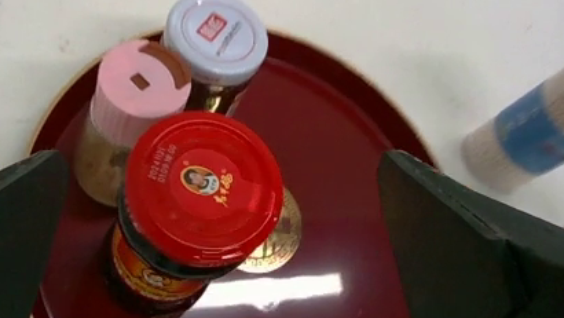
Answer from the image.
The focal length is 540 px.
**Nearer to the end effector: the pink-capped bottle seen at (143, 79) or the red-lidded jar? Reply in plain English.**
Of the pink-capped bottle and the red-lidded jar, the fingertips are closer to the red-lidded jar.

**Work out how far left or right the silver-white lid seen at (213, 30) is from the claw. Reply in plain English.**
Measured left/right from the fingertips, the silver-white lid seen at (213, 30) sits 0.8 cm to the left.

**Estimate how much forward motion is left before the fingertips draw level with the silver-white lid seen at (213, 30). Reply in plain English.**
The remaining forward travel before the fingers are even with the silver-white lid seen at (213, 30) is 14.7 cm.

